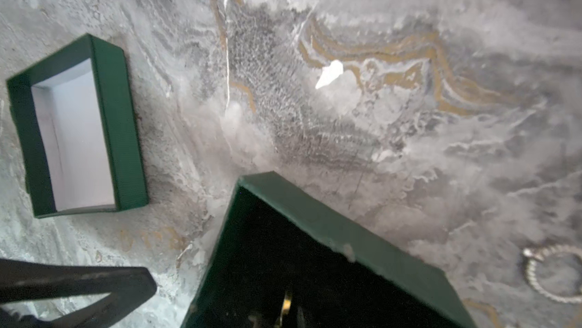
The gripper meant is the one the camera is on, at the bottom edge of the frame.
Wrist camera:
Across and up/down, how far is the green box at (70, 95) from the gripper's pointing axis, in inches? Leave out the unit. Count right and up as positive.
[-5.7, 2.8]
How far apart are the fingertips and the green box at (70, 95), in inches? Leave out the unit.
7.5
